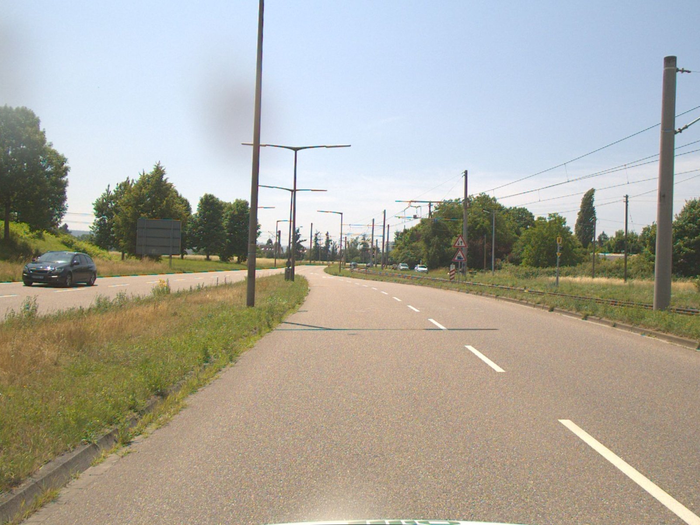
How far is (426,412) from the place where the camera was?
280 inches

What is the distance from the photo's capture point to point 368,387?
8436 mm

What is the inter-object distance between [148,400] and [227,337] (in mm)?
4749

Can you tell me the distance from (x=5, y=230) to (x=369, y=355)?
169ft

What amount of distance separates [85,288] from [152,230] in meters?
37.4

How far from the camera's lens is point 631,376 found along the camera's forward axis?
9236 mm

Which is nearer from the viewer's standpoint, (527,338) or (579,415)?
(579,415)

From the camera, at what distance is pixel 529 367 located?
9975 mm

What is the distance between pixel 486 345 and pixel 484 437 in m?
6.58

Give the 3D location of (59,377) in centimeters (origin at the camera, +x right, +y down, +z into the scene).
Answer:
(-299, 113, 736)

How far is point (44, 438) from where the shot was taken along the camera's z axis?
5.24m

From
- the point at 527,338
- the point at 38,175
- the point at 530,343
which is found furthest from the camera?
the point at 38,175

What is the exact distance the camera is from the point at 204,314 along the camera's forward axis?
52.7ft

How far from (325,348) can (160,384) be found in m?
4.73

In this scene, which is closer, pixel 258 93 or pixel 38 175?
pixel 258 93

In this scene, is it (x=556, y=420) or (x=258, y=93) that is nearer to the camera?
(x=556, y=420)

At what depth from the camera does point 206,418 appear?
22.4 ft

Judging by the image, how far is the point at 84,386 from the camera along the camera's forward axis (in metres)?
7.00

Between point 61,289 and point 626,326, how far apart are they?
21.4 m

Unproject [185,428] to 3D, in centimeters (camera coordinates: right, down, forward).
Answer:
(-147, 142, 635)

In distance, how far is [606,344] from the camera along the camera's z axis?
41.5 feet

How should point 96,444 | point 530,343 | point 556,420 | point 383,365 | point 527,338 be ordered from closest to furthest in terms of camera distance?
point 96,444 → point 556,420 → point 383,365 → point 530,343 → point 527,338

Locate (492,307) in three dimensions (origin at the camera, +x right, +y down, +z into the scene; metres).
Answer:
(4.65, 1.38, 22.87)
